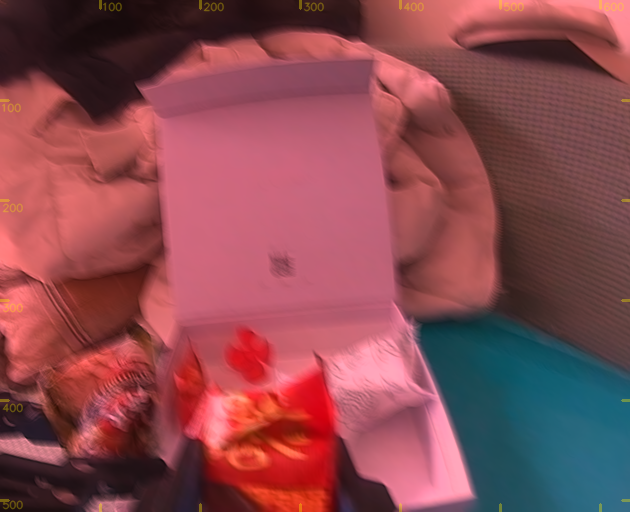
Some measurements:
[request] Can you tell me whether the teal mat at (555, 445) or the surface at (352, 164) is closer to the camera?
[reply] the teal mat at (555, 445)
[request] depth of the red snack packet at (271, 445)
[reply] 9.2 cm
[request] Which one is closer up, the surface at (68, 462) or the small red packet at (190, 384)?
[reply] the surface at (68, 462)
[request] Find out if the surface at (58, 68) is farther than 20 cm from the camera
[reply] yep
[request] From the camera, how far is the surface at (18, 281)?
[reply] 41.8 cm
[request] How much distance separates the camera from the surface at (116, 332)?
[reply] 44.1 cm
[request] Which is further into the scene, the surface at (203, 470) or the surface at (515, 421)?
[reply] the surface at (515, 421)
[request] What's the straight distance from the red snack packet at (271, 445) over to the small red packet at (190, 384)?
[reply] 23.7 cm
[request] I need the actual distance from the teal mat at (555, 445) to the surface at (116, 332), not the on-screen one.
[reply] 50.0 cm
